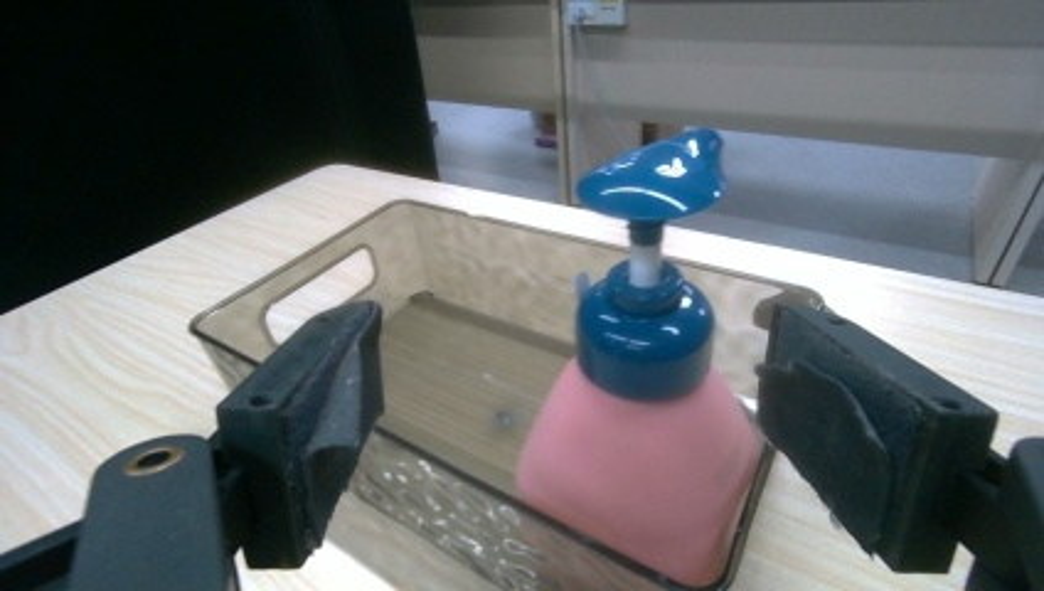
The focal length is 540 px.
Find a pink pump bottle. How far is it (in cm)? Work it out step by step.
Location: (643, 444)
Edges: (619, 550), (710, 131)
Apparent span = sqrt((710 - 619)^2 + (550 - 131)^2) = 429 px
True span ≈ 11.9 cm
Depth = focal length * true span / apparent span = 540 * 11.9 / 429 = 15.0 cm
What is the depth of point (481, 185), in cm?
221.2
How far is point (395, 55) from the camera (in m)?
1.292
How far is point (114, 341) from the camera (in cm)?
38.8
